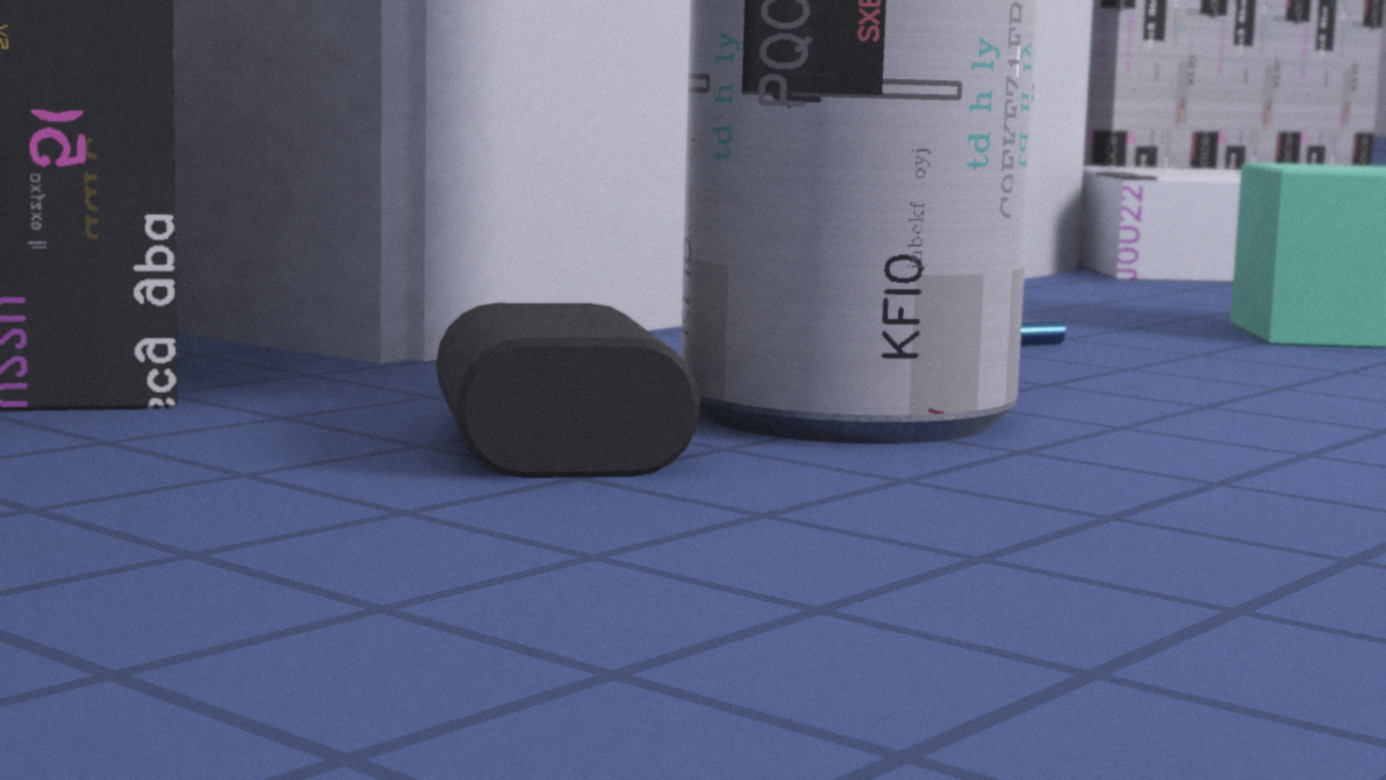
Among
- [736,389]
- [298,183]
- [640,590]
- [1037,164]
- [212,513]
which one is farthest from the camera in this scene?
[1037,164]

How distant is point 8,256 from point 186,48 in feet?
0.32

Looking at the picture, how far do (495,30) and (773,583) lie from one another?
187 millimetres

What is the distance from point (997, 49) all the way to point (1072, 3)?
28.7 cm

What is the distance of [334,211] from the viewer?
1.181ft

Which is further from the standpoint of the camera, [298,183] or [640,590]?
[298,183]

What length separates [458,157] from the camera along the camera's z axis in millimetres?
363

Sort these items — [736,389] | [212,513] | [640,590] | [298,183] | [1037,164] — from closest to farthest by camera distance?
1. [640,590]
2. [212,513]
3. [736,389]
4. [298,183]
5. [1037,164]

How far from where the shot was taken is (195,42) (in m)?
0.38

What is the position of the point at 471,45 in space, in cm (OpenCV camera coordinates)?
(-4.1, -6.3, 36.2)

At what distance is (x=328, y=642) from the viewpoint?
18.2 cm

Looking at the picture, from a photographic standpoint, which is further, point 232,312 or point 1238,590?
point 232,312

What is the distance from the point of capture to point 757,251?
0.29m

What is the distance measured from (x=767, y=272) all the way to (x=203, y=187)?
14.3 cm

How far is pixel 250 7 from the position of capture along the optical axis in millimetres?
367

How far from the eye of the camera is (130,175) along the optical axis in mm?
295

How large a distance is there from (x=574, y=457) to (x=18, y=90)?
0.10m

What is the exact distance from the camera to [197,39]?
1.237 ft

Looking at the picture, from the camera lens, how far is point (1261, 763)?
0.512ft

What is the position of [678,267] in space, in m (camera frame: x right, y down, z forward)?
(-0.003, -0.026, 0.421)

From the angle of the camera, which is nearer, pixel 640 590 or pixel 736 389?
pixel 640 590

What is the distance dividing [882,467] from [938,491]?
1.6 centimetres

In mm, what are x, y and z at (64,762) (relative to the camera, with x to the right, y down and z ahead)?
(-47, 28, 149)
